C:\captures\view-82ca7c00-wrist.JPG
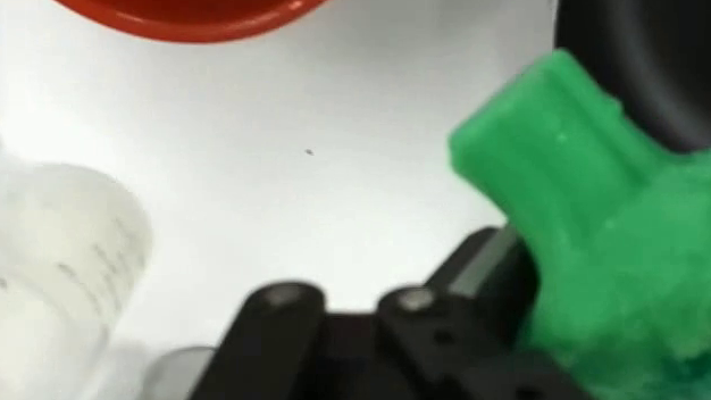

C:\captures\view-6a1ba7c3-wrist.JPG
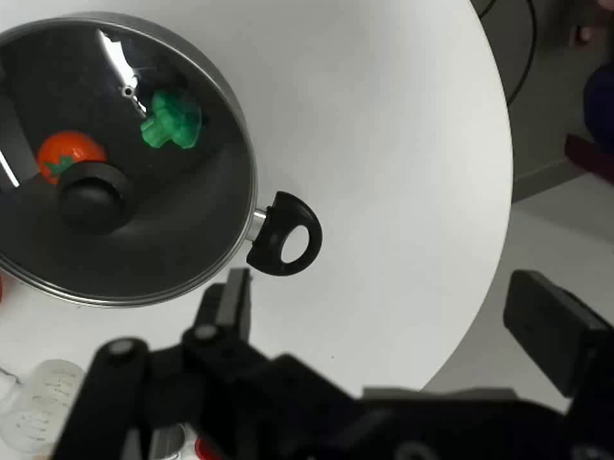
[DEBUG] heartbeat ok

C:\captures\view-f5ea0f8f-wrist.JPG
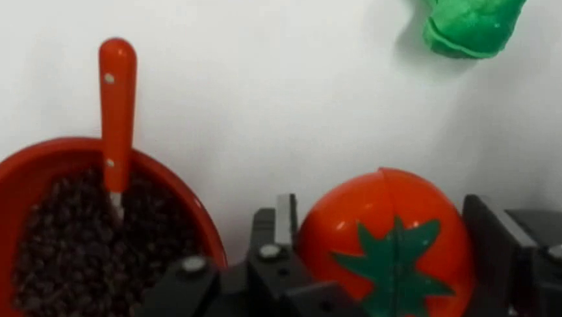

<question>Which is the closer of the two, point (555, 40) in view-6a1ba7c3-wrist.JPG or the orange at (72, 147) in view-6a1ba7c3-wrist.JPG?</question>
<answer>Going with the orange at (72, 147) in view-6a1ba7c3-wrist.JPG.</answer>
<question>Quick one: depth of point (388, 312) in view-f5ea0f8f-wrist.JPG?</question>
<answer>It's 14.0cm away.</answer>
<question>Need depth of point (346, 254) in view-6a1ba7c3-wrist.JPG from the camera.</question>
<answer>Roughly 56.7cm from the viewpoint.</answer>
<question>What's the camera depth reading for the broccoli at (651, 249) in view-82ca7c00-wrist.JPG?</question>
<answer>I'd estimate 12.2cm.</answer>
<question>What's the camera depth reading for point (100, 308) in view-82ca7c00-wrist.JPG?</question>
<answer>36.8cm from the camera.</answer>
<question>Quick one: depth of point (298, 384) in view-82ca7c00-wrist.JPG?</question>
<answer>Roughly 10.5cm.</answer>
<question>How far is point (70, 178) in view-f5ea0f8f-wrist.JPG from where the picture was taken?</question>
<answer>Point (70, 178) in view-f5ea0f8f-wrist.JPG sits about 29.8cm away.</answer>
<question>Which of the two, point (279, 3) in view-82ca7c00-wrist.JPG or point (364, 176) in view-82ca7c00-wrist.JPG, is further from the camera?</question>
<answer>My answer is point (364, 176) in view-82ca7c00-wrist.JPG.</answer>
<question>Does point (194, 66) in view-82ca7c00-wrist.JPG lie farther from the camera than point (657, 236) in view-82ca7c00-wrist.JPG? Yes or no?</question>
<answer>Yes.</answer>
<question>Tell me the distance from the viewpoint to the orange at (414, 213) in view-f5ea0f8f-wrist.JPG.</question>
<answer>It's 14.3cm away.</answer>
